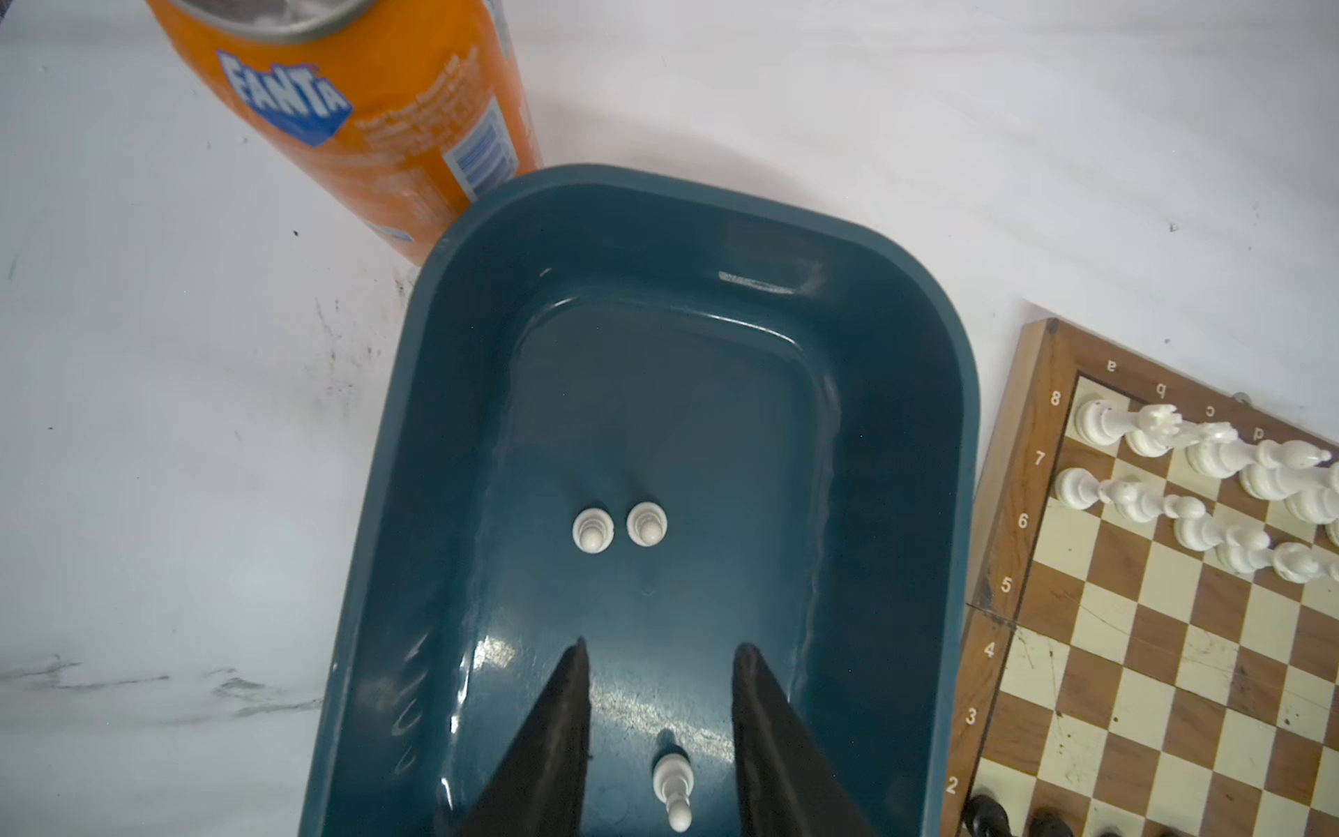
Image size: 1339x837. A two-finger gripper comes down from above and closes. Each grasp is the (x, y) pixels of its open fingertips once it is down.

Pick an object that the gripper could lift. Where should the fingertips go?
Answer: [[589, 446], [600, 613]]

